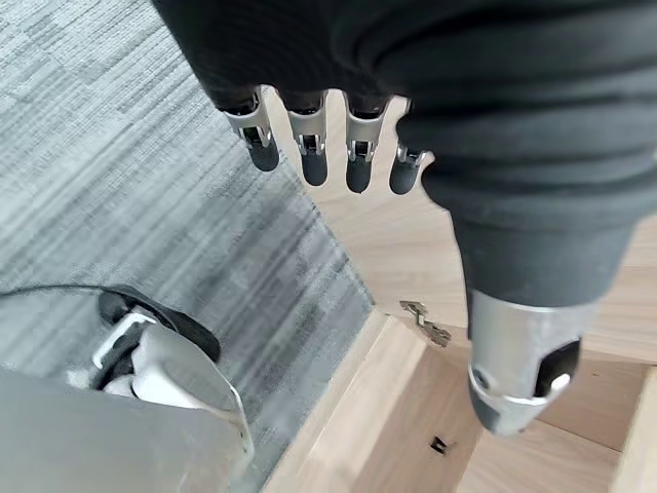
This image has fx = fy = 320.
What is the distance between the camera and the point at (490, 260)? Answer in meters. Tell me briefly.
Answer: That's 0.065 m.
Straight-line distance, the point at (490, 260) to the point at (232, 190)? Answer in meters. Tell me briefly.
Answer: 0.512 m or so.
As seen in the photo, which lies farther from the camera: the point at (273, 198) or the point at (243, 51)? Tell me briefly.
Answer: The point at (273, 198) is more distant.
